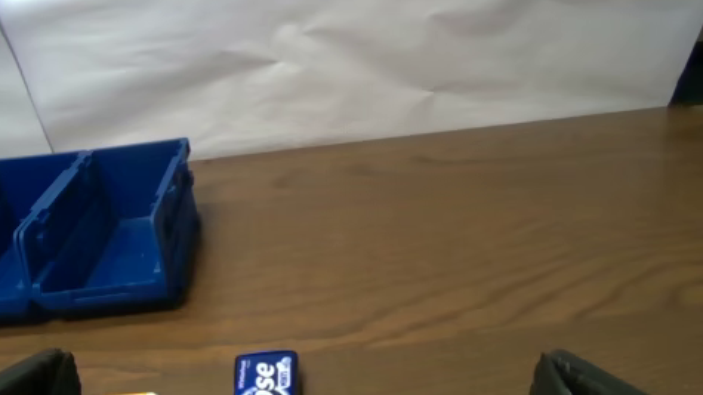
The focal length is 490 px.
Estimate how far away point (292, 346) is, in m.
0.332
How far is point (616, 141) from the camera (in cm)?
56.1
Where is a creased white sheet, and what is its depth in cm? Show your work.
Pixel: (244, 40)
Edges: (12, 43), (691, 43)
Apparent size = 691 - 12 = 679 px
Physical size: about 80.0 cm
Depth = focal length * physical size / apparent size = 490 * 80.0 / 679 = 57.7 cm
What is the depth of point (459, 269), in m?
0.386
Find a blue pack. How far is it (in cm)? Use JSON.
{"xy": [267, 389], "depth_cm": 27.3}
